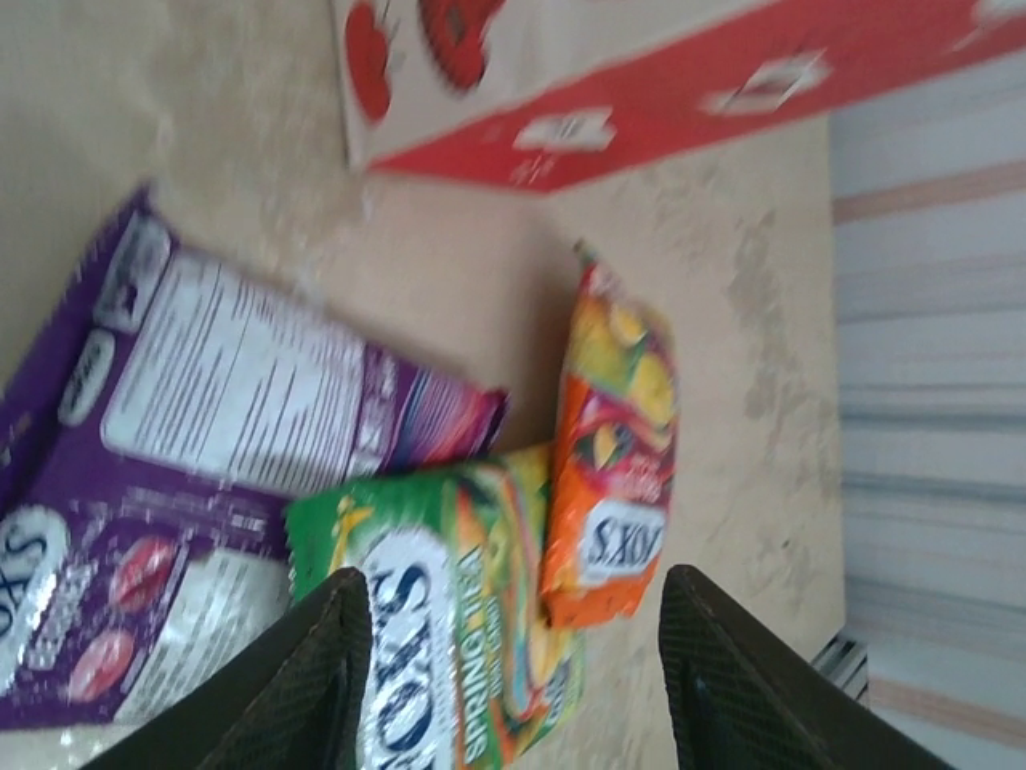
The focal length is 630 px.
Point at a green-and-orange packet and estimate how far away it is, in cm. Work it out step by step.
Location: (618, 408)
Endpoints: (597, 622), (630, 296)
Size in the image = √((630 − 597)² + (622 − 296)²) = 328 px
Actual size ≈ 14.8 cm
Distance from the camera = focal length × actual size ÷ size in the image = 630 × 14.8 ÷ 328 = 28.4 cm
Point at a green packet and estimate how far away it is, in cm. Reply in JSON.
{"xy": [472, 680], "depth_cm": 20.9}
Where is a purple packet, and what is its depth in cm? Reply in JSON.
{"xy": [180, 401], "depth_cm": 15.7}
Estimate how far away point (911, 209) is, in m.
0.625
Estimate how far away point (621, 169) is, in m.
0.265
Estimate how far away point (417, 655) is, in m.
0.192
